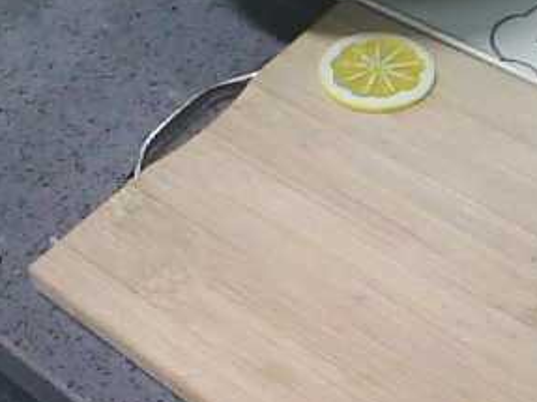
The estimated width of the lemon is 2.3 in.
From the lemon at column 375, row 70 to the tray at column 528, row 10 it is 4.4 in.
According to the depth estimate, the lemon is 18.4 in from the camera.
